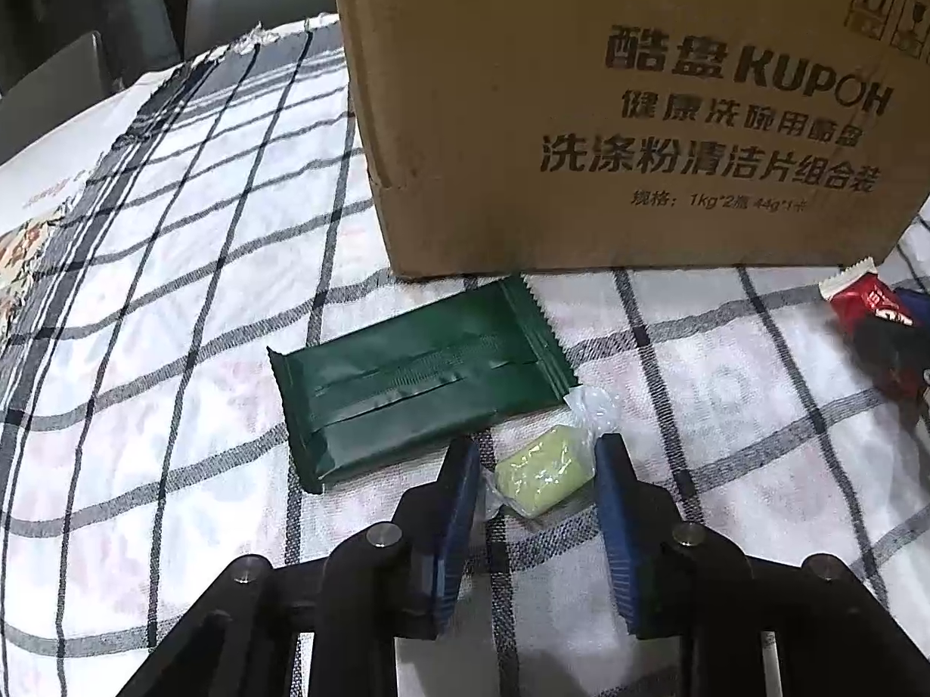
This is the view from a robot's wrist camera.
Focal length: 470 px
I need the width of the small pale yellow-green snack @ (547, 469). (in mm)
24 mm.
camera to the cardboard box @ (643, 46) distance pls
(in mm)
101 mm.
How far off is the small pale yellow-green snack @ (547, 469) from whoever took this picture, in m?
0.12 m.
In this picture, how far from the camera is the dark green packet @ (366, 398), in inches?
5 in.
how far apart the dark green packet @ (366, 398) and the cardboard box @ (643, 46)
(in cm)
13 cm.
